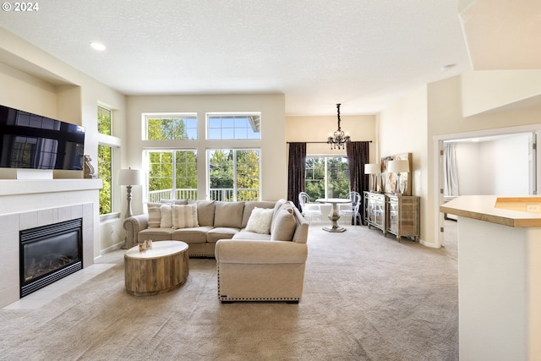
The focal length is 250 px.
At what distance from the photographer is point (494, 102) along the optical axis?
12.3 feet

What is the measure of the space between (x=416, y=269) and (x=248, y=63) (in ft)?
12.8

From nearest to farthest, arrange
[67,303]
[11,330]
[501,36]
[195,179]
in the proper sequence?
[501,36] → [11,330] → [67,303] → [195,179]

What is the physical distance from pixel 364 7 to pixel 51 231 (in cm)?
458

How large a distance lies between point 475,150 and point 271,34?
795 cm

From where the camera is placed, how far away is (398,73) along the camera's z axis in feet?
13.7

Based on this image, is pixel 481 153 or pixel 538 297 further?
pixel 481 153

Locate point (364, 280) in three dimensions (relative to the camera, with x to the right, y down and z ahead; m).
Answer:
(1.23, 1.30, 3.23)

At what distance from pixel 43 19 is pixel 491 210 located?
170 inches

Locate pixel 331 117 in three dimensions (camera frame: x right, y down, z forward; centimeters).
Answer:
(177, -183, 717)

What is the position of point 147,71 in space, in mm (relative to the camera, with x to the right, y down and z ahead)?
(-1970, -1747, 3982)

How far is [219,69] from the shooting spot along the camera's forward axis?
3936mm

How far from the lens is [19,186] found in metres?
2.81

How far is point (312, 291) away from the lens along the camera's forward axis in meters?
2.92

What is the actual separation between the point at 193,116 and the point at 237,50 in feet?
8.00

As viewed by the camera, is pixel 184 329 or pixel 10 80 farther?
pixel 10 80

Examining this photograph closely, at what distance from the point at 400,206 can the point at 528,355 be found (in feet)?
13.5

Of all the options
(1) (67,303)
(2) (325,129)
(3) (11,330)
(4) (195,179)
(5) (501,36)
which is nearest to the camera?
(5) (501,36)

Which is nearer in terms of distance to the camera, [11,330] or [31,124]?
[11,330]

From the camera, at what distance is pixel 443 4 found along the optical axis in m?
2.44

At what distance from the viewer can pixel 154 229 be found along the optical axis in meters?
4.19

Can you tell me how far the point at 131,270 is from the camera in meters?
2.79

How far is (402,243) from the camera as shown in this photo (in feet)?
16.4
